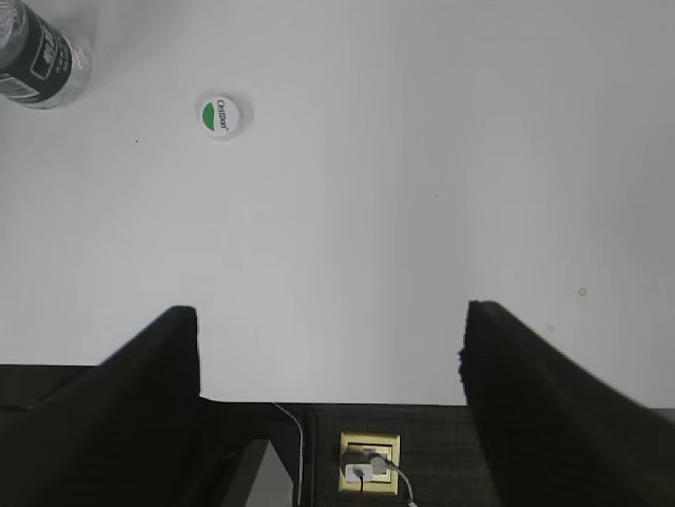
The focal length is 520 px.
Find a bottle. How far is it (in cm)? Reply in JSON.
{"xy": [45, 68], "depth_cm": 34.1}
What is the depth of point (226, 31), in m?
0.393
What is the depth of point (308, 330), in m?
0.381
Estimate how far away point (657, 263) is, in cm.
38.4
